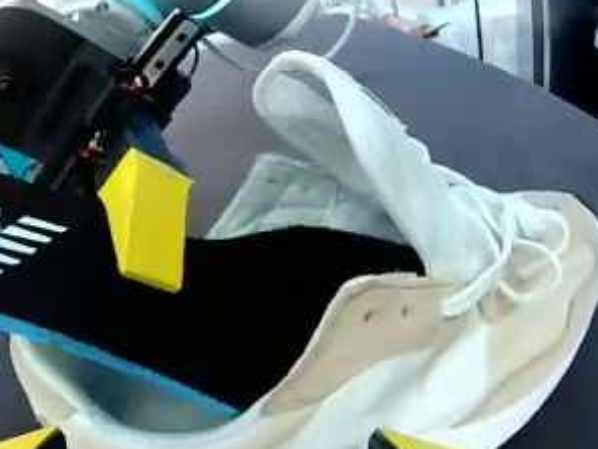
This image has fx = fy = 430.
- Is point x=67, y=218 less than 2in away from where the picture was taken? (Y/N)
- N
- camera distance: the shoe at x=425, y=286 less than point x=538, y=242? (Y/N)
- Y
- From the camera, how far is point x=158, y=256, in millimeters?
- about 116mm
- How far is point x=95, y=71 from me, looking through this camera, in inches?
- about 6.4in
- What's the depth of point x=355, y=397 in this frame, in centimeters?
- about 12.2cm
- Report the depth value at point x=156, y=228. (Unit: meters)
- about 0.120m
